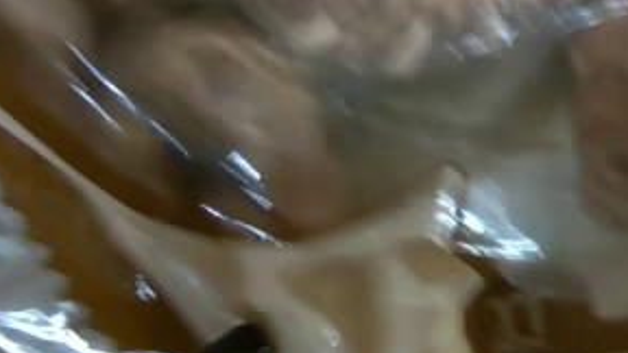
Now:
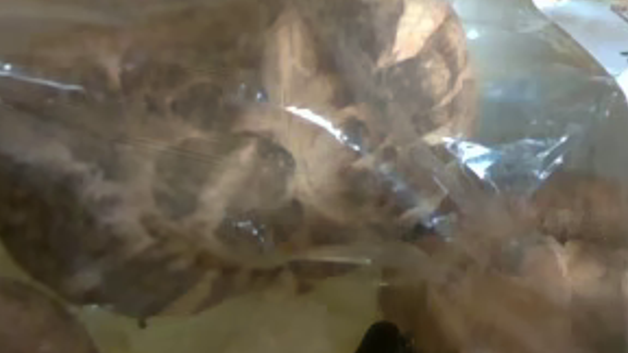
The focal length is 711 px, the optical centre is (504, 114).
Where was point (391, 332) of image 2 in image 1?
on the gripper
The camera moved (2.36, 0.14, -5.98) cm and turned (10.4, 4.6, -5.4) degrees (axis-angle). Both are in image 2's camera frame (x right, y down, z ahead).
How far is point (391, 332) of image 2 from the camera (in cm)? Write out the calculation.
Same point in image 1: it moves with the camera, so can't triangulate
Estimated depth: about 9.0 cm
